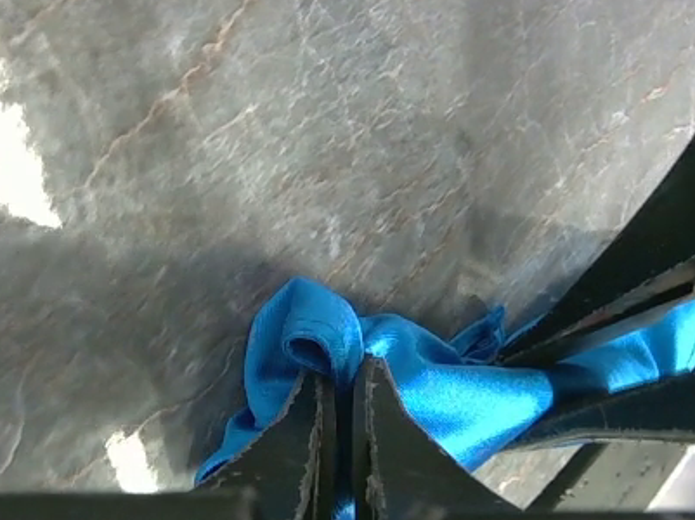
Quick sanity check: is the cloth at x=470, y=403 closer than 0.7 inches to the end effector tips? (yes/no)
no

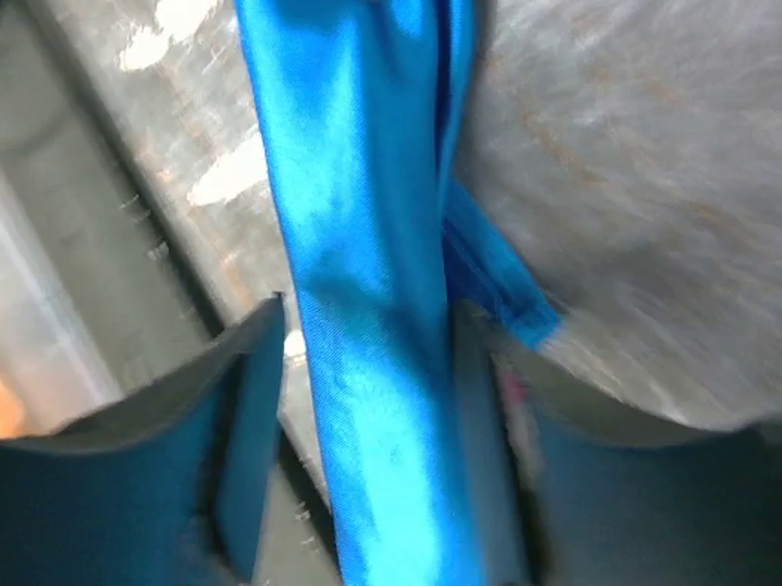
Quick sanity check: is the cloth at x=359, y=79 closer than 4.1 inches to the end effector tips? (yes/no)
yes

